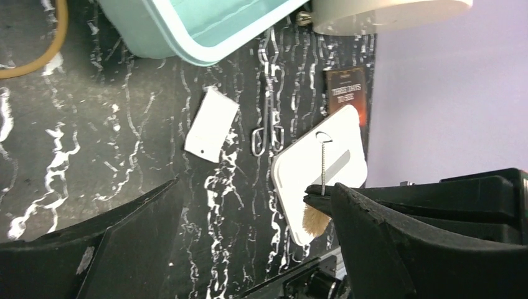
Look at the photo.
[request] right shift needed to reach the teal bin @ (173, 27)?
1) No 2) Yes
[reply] 1)
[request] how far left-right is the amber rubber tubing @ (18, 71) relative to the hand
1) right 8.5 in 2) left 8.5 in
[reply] 2)
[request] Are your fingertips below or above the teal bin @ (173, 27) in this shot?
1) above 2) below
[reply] 2)
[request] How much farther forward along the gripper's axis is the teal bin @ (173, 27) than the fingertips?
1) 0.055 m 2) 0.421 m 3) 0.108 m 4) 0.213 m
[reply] 3)
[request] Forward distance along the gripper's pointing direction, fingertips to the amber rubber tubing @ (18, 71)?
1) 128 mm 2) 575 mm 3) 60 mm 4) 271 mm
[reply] 1)
